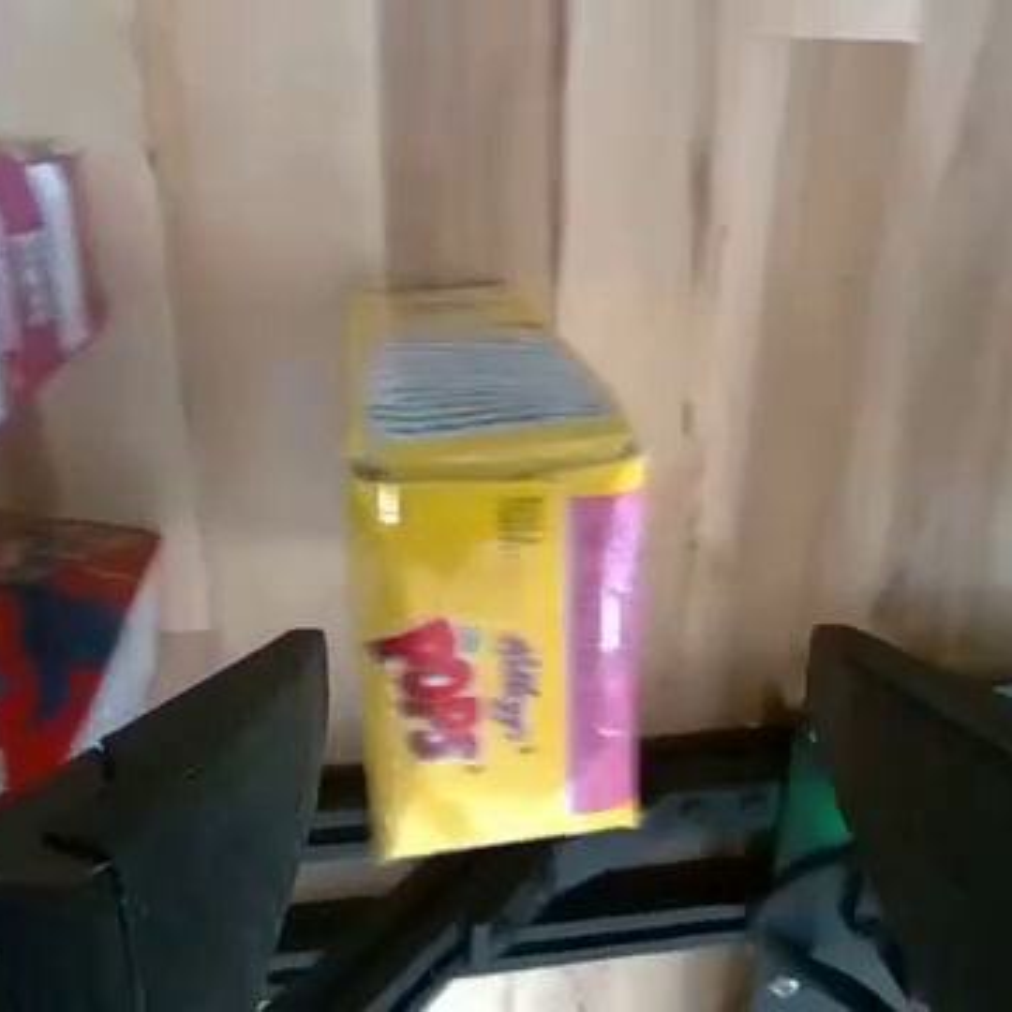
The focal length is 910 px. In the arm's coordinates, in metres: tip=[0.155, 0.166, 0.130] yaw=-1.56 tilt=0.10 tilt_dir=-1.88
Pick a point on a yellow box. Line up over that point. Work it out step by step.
Yellow box: pixel (482, 563)
Going straight down, the gripper lands at: (552, 589)
Offset right in the image ≈ -0.010 m
Offset up in the image ≈ 0.004 m
Image right, in the arm's axes = (cos(yaw), sin(yaw)) = (cos(-1.56), sin(-1.56)) = (0.011, -1.000)
Image up, in the arm's axes = (-sin(yaw), cos(yaw)) = (1.000, 0.011)
Move = offset right * image right + offset up * image up = -0.010 * (0.011, -1.000) + 0.004 * (1.000, 0.011) = (0.004, 0.010) m
New position = tip + move = (0.155, 0.166) + (0.004, 0.010) = (0.159, 0.176) m
Distance to move = sqrt(0.004^2 + 0.010^2) = 0.011 m
Lined up before the move (within 0.02 m)? 0.011 < 0.02, so yes
